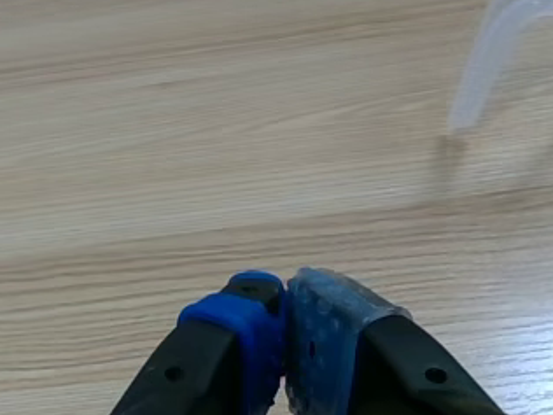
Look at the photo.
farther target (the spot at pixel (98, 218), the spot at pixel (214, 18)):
The spot at pixel (214, 18)
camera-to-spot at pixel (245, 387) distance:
95 mm
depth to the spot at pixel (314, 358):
99 mm
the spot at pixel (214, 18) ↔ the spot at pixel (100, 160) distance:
162 mm
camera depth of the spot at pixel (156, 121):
404 mm
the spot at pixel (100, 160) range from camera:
380 mm
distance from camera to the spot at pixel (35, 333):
291 mm
